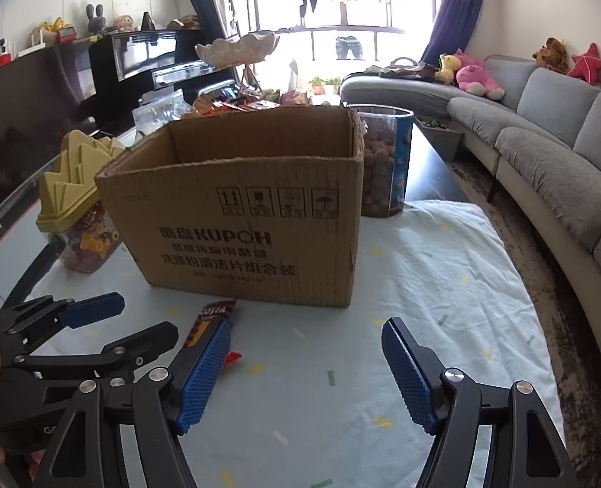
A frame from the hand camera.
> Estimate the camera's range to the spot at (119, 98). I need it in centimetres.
Somewhere near 125.1 centimetres.
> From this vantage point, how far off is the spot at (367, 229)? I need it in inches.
13.1 inches from the camera.
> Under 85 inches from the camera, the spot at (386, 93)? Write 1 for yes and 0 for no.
1
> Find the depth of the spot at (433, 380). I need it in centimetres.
About 7.1 centimetres from the camera.
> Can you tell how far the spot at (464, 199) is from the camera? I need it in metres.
The camera is 0.389 metres from the spot at (464, 199).
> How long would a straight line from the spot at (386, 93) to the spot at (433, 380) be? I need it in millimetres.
approx 1864 millimetres
